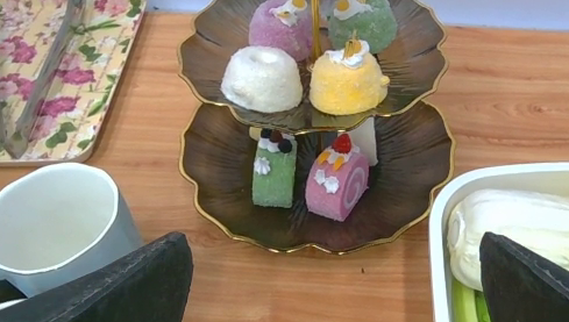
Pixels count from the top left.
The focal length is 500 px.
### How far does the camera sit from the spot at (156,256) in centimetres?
12.7

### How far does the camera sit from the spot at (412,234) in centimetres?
42.8

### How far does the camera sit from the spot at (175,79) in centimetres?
59.1

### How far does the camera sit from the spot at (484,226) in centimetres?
32.2

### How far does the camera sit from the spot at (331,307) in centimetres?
39.0

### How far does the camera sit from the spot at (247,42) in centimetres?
41.8

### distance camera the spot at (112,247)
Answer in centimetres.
31.8

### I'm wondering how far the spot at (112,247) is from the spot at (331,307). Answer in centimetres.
17.1

